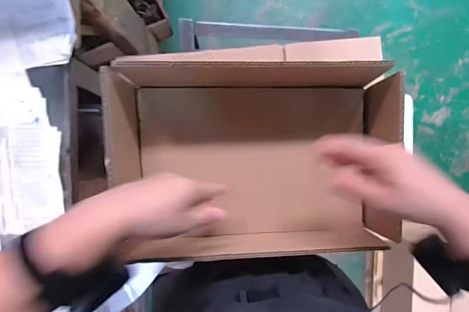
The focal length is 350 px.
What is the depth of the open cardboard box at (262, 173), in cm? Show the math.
Opposite edges: (104, 140), (402, 140)
Physical span: about 41.6 cm
Span in pixels = 402 - 104 = 298 px
Depth = focal length * physical span / span in pixels = 350 * 41.6 / 298 = 48.9 cm
